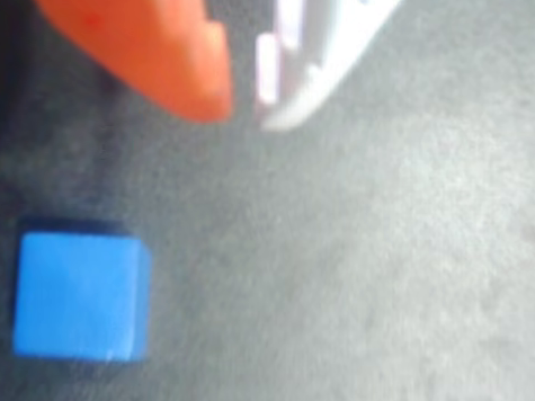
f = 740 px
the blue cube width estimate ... 0.040 m
